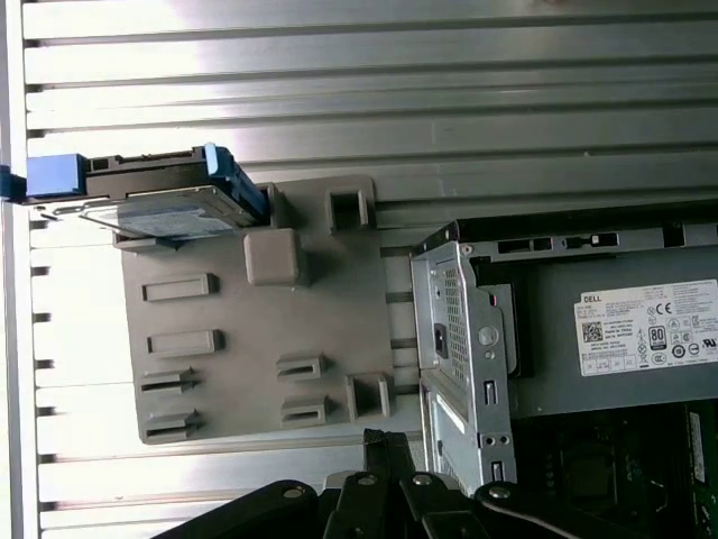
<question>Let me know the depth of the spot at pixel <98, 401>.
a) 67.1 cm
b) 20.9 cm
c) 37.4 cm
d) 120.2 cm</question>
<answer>c</answer>
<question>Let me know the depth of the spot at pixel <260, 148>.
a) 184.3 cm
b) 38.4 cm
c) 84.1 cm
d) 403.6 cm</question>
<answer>b</answer>
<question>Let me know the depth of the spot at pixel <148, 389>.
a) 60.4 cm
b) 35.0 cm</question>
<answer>b</answer>
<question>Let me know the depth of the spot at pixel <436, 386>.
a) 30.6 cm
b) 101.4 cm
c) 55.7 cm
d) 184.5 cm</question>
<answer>a</answer>
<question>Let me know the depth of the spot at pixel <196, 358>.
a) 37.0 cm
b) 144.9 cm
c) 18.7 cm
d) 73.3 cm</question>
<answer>a</answer>
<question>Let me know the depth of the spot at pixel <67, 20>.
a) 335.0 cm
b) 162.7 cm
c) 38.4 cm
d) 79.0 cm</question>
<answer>c</answer>
